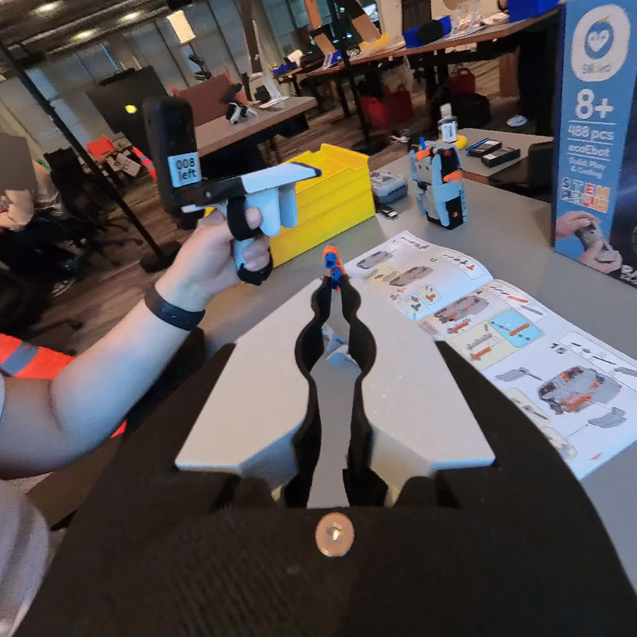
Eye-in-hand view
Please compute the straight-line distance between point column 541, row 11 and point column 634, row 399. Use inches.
90.2 inches

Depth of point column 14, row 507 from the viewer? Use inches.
12.0 inches

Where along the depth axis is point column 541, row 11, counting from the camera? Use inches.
60.3 inches

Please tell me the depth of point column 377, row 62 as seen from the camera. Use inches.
113.0 inches

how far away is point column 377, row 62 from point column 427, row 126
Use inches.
29.1 inches

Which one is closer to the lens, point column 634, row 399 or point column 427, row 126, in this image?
Point column 634, row 399

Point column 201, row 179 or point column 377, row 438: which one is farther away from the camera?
Point column 201, row 179

